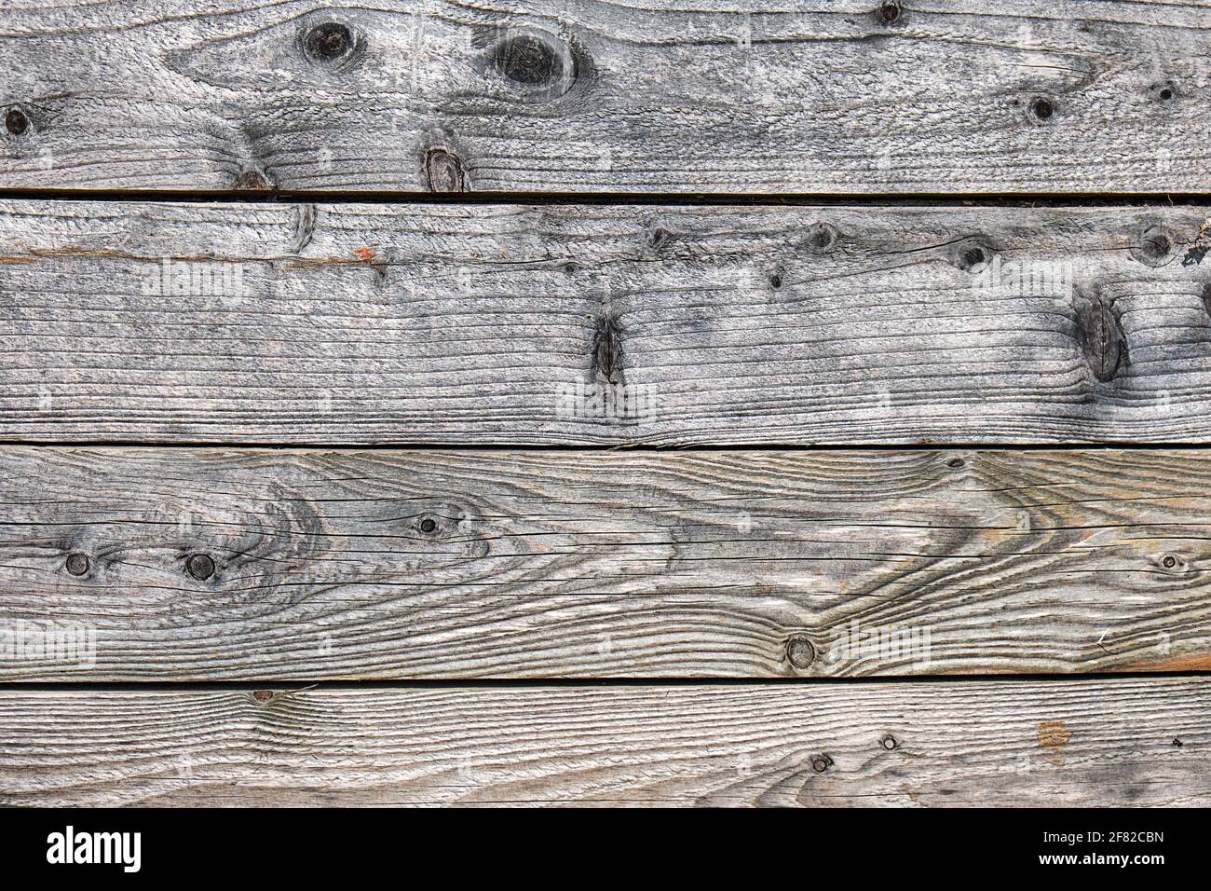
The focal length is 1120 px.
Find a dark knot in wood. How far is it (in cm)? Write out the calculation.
Location: (1101, 337)
Edge pixels: (1088, 294), (1113, 378)
Apparent size = √((1113 − 1088)² + (378 − 294)²) = 88 px
Physical size ≈ 5.0 cm
Distance = focal length × physical size ÷ apparent size = 1120 × 5.0 ÷ 88 = 63.6 cm
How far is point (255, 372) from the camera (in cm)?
63.1
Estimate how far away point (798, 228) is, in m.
0.638
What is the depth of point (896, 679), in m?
0.648
